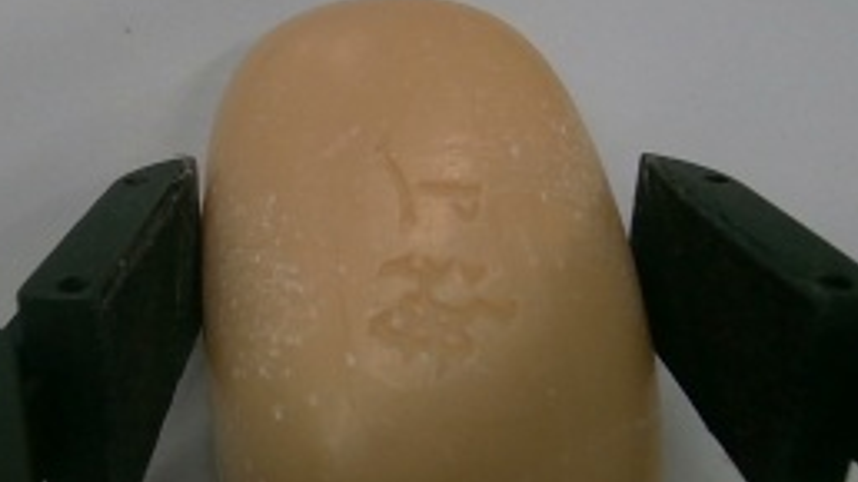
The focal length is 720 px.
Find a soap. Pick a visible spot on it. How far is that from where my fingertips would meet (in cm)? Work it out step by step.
Where the fingertips would meet: at (404, 214), depth ≈ 11.4 cm
Soap: at (427, 344), depth ≈ 7.1 cm
Ahead = object depth − fingertip depth = 7.1 − 11.4 = -4.3 cm
Right of the fingertips ≈ -0.1 cm
Down from the fingertips ≈ 1.0 cm
Straight-line distance = √(ahead² + right² + down²) = √((-4.3)² + (-0.1)² + 1.0²) = 4.4 cm
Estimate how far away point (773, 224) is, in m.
0.076
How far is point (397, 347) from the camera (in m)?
0.071
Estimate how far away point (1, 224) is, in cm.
11.5
